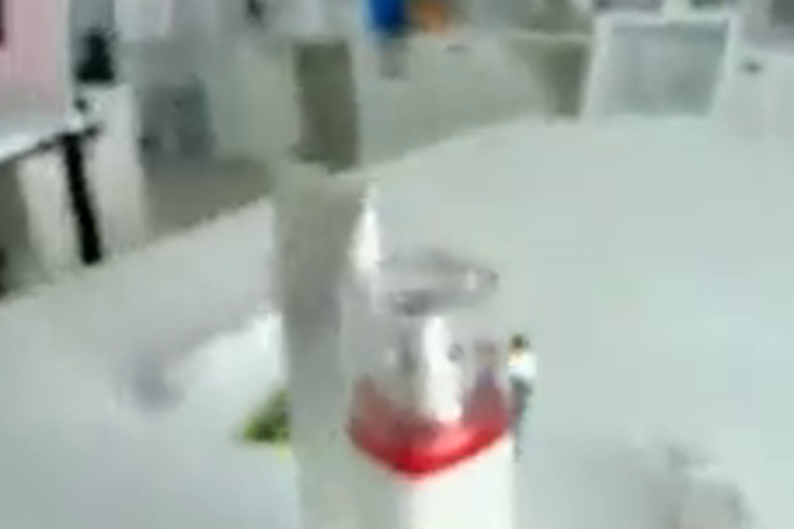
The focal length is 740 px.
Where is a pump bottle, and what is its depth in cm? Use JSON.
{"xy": [426, 492], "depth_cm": 19.2}
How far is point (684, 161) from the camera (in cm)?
88.5
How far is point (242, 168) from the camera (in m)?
3.990
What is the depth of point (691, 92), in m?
1.820
